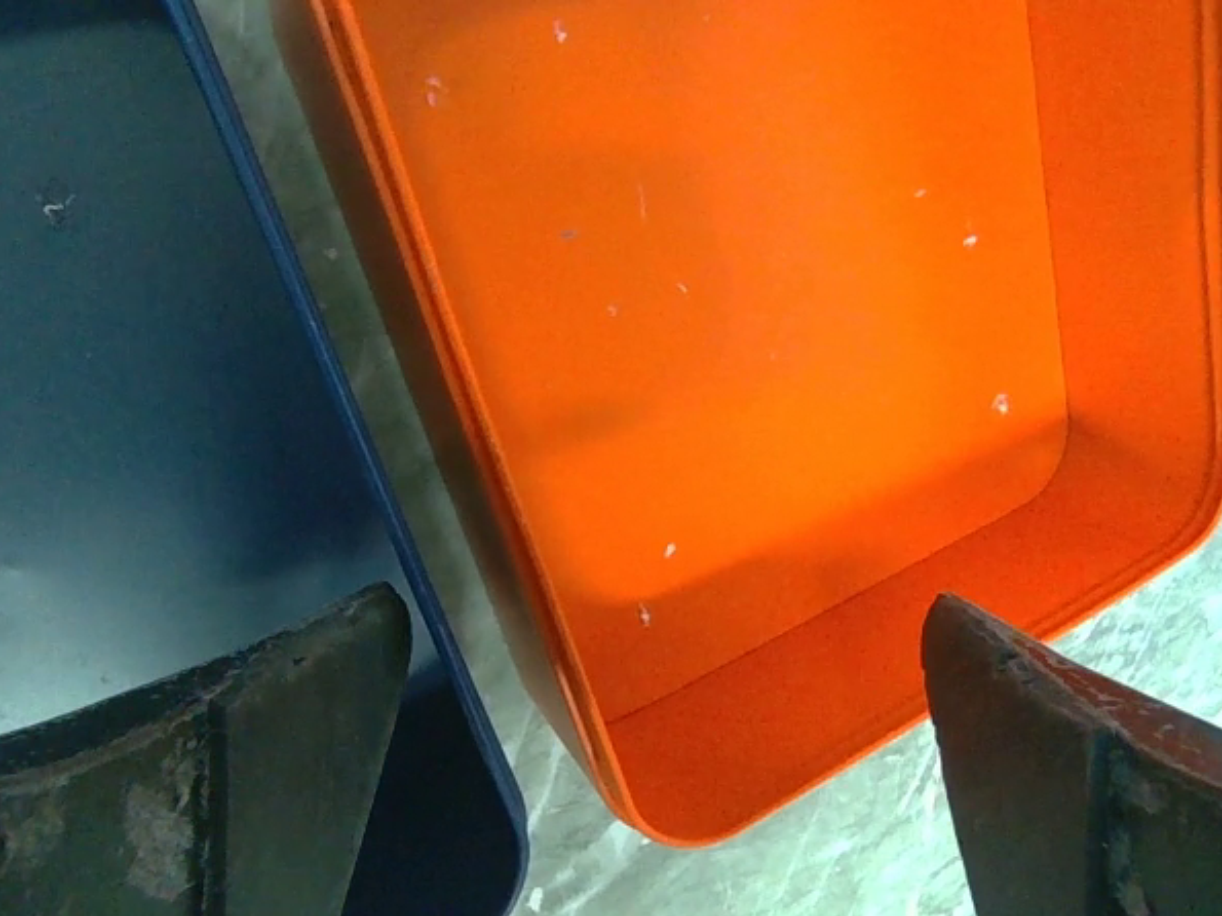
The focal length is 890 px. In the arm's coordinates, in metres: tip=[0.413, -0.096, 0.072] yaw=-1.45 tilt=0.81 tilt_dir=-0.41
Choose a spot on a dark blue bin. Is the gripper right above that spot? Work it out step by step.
Dark blue bin: pixel (109, 498)
Spot straight below the gripper: (544, 521)
Gap right in the image ≈ -0.084 m
Gap up in the image ≈ 0.013 m
Image right, in the arm's axes = (cos(yaw), sin(yaw)) = (cos(-1.45), sin(-1.45)) = (0.121, -0.993)
Image up, in the arm's axes = (-sin(yaw), cos(yaw)) = (0.993, 0.121)
Move = gap right × image right + gap up × image up = -0.084 × (0.121, -0.993) + 0.013 × (0.993, 0.121) = (0.003, 0.085) m
New position = tip + move = (0.413, -0.096) + (0.003, 0.085) = (0.416, -0.011) m
Length of the move = √(0.003² + 0.085²) = 0.085 m
Lined up (within 0.02 m)? 0.085 ≥ 0.02, so no
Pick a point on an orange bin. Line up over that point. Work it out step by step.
Orange bin: pixel (793, 247)
Spot straight below the gripper: (544, 521)
Gap right in the image ≈ 0.065 m
Gap up in the image ≈ 0.063 m
Image right, in the arm's axes = (cos(yaw), sin(yaw)) = (cos(-1.45), sin(-1.45)) = (0.121, -0.993)
Image up, in the arm's axes = (-sin(yaw), cos(yaw)) = (0.993, 0.121)
Move = gap right × image right + gap up × image up = 0.065 × (0.121, -0.993) + 0.063 × (0.993, 0.121) = (0.070, -0.057) m
New position = tip + move = (0.413, -0.096) + (0.070, -0.057) = (0.483, -0.153) m
Length of the move = √(0.070² + (-0.057)²) = 0.090 m
Lined up to begin with (within 0.02 m)? 0.090 ≥ 0.02, so no
